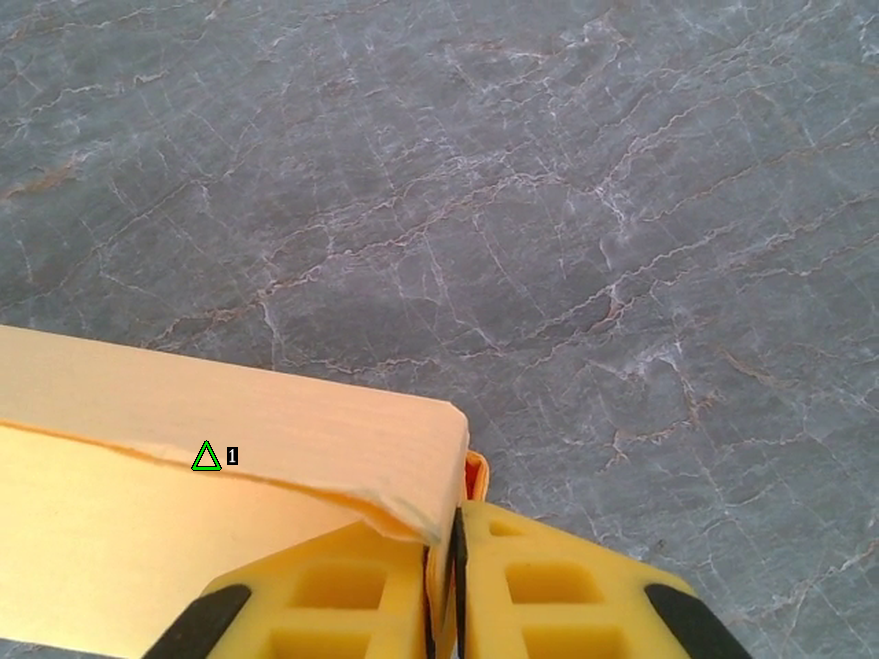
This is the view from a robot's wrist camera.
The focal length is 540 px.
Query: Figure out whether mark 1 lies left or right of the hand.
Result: Left
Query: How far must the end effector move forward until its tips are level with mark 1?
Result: 5 millimeters
